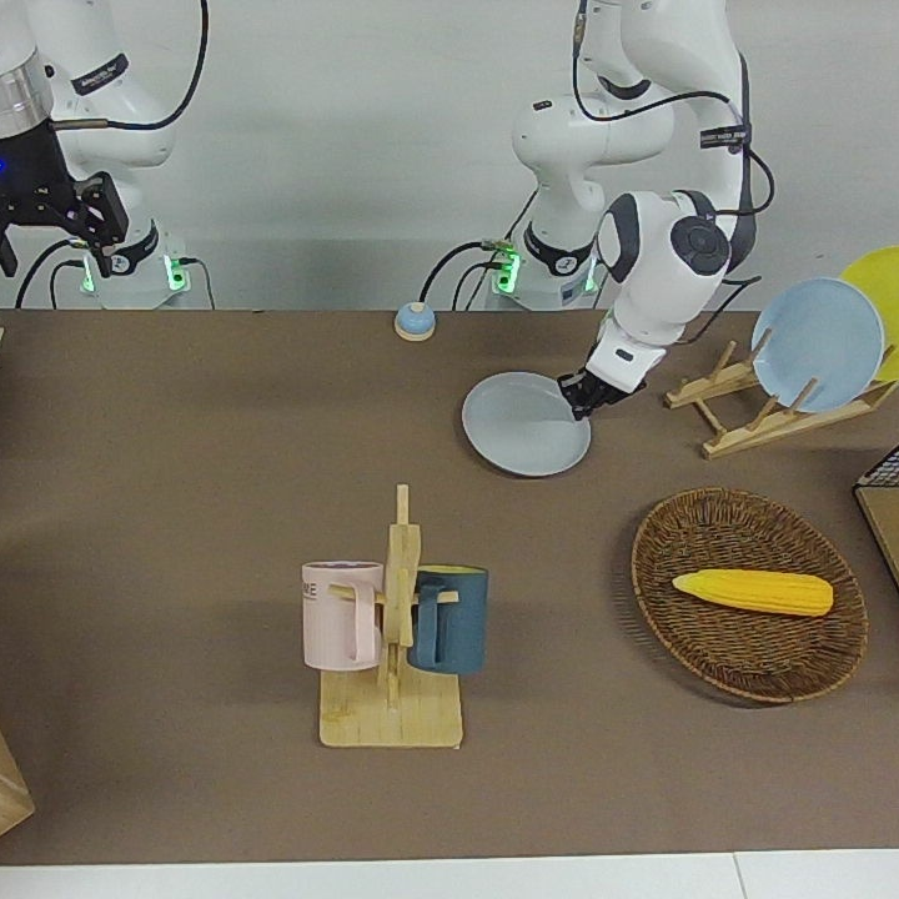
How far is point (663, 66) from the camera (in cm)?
86.1
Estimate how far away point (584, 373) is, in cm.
103.1
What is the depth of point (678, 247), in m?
0.818
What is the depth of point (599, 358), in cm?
92.5
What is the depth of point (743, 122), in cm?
88.5
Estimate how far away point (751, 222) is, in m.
0.899
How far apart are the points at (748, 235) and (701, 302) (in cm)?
12.6
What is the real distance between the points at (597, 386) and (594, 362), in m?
0.122
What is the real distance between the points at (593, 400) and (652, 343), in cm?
16.2
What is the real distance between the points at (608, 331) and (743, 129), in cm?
27.2
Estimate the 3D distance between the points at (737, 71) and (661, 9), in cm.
11.8
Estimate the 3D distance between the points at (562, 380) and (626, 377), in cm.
13.6
